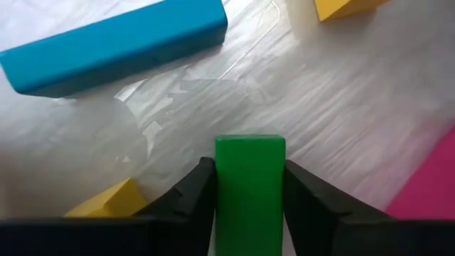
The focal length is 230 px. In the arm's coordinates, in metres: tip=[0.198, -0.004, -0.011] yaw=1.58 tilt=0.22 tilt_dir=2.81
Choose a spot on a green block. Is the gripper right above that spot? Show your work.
Green block: at (250, 185)
Where the gripper would land: (248, 167)
Error right in the picture ~ -0.002 m
Error up in the picture ~ -0.002 m
Picture right, in the arm's axes = (cos(yaw), sin(yaw)) = (cos(1.58), sin(1.58)) = (-0.009, 1.000)
Picture up, in the arm's axes = (-sin(yaw), cos(yaw)) = (-1.000, -0.009)
Move = error right * picture right + error up * picture up = -0.002 * (-0.009, 1.000) + (-0.002) * (-1.000, -0.009) = (0.002, -0.002) m
Goal = tip + move = (0.198, -0.004) + (0.002, -0.002) = (0.200, -0.006) m
Length of the move = sqrt(0.002**2 + (-0.002)**2) = 0.003 m
Lined up (within 0.02 m)? 0.003 < 0.02, so yes
